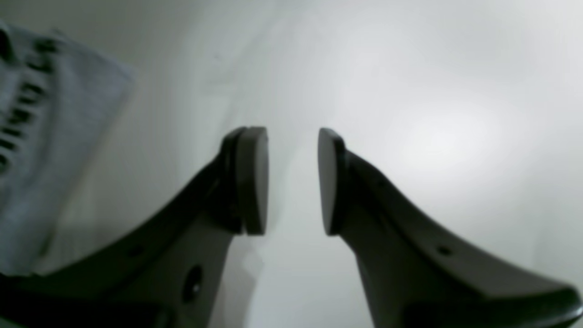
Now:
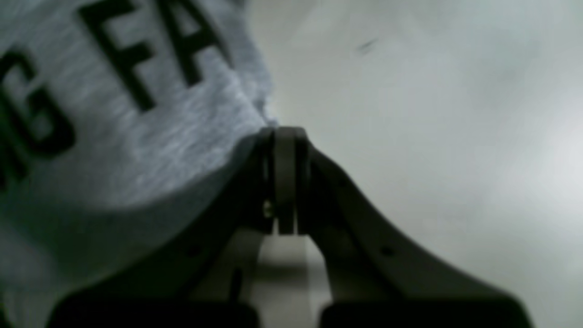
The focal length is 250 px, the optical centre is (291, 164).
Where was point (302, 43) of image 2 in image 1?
[185, 55]
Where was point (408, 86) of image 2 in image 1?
[227, 68]
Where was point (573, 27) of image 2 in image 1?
[281, 45]
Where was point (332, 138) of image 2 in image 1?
[202, 88]
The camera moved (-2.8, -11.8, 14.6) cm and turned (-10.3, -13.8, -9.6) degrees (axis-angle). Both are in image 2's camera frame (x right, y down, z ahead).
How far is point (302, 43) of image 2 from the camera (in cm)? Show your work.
Match in image 1: (185, 55)
Lens distortion: small
Corrected for the turn = (185, 55) rotated by (10.3, 13.8, 9.6) degrees = (267, -7)
Shift in y = -7 - 43 = -50 px
Pixels from centre = -7 - 164 = -171 px
Depth = (focal length · move down - pixels from centre · move ahead) / shift = (250 · (-11.8) - (-171) · 14.6) / (-50) = (-2950 - (-2496.6)) / (-50) = -453.4 / (-50) = 9.1 cm
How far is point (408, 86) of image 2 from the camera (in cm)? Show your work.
Match in image 1: (227, 68)
Lens distortion: small
Corrected for the turn = (227, 68) rotated by (10.3, 13.8, 9.6) degrees = (307, 10)
Shift in x = 307 - 408 = -101 px
Pixels from centre = 307 - 291 = 16 px
Depth = (focal length · move right - pixels from centre · move ahead) / shift = (250 · (-2.8) - 16 · 14.6) / (-101) = (-700 - 233.6) / (-101) = -933.6 / (-101) = 9.2 cm
